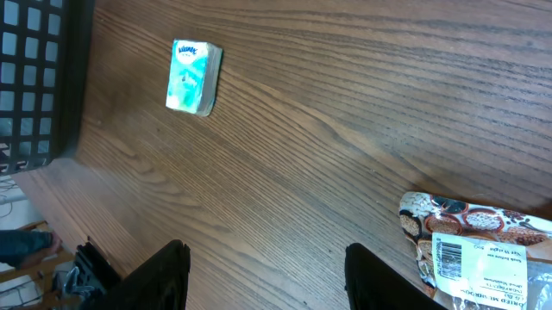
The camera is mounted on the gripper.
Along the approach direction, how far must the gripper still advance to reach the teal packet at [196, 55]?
Around 9.1 in to go.
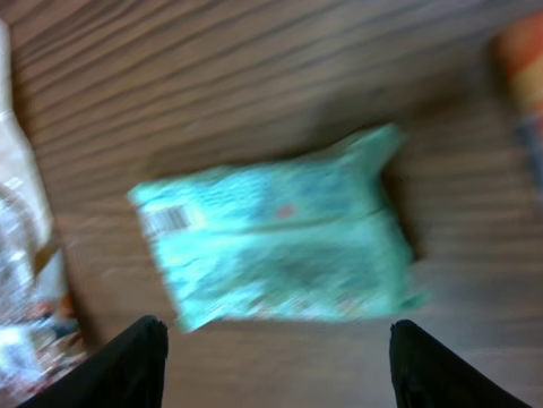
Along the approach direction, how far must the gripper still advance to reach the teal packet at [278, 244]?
Around 2.2 in to go.
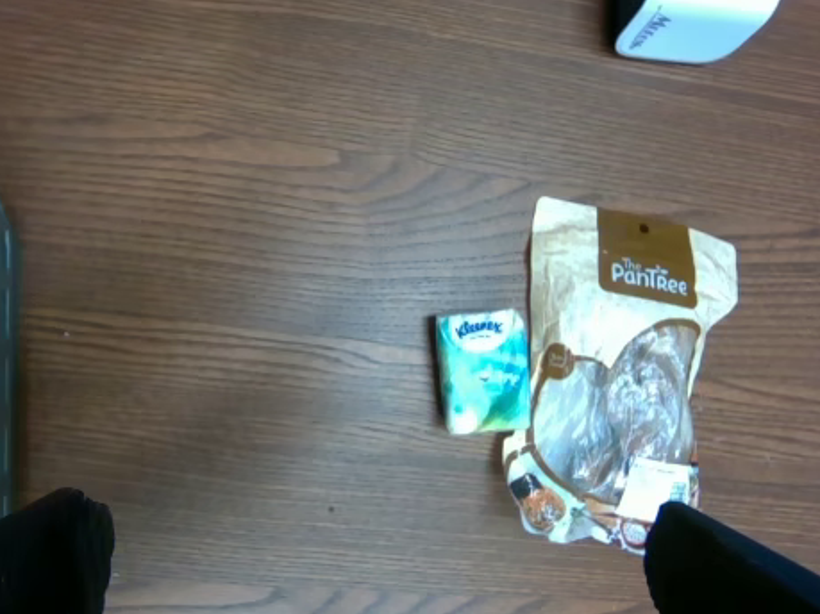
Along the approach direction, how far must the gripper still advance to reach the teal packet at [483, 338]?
Around 9.8 in to go.
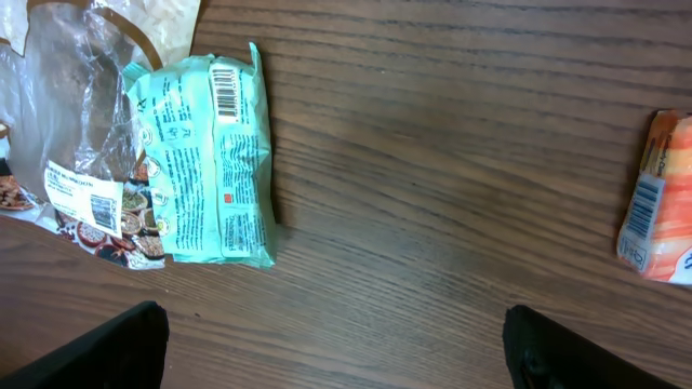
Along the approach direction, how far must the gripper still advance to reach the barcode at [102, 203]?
Around 4.5 in to go.
